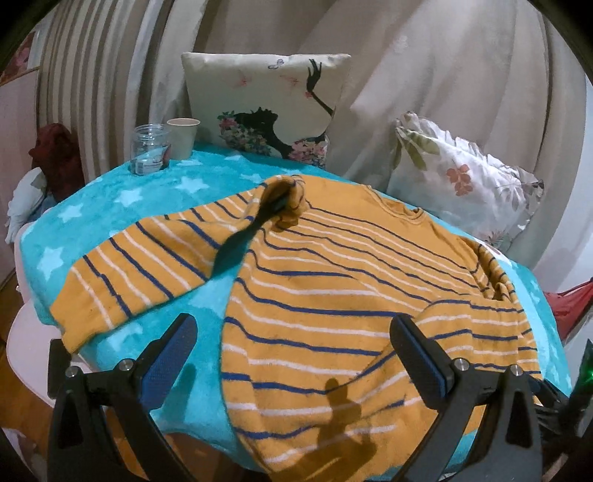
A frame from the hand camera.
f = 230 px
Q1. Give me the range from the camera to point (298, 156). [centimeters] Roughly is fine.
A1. about 49 cm

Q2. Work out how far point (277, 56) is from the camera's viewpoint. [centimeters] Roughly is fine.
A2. about 32 cm

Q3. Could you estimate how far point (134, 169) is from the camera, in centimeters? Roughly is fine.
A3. about 34 cm

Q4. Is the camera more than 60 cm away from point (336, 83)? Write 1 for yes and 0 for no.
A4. 0

